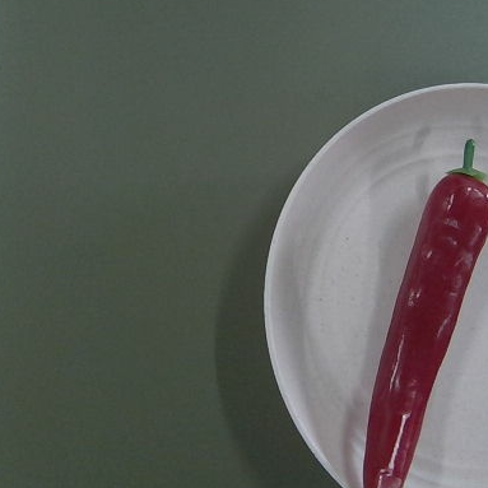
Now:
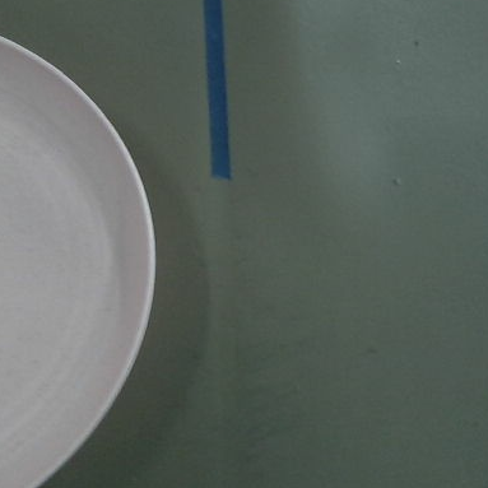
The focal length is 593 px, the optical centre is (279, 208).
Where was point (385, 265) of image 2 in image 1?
out of view
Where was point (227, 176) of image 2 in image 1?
out of view
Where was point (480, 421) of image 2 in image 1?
out of view
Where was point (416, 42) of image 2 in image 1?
out of view
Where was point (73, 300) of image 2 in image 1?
out of view
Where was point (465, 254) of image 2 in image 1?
out of view
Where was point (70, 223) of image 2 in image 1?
out of view
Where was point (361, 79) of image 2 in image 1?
out of view
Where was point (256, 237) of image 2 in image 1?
out of view
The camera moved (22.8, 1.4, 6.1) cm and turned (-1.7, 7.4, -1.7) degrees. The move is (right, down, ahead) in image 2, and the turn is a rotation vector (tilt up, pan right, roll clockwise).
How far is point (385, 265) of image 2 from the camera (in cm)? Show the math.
In image 1: out of view, so can't triangulate
Estimated depth ≈ 32.2 cm
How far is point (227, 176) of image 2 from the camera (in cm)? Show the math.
In image 1: out of view, so can't triangulate
Estimated depth ≈ 31.0 cm
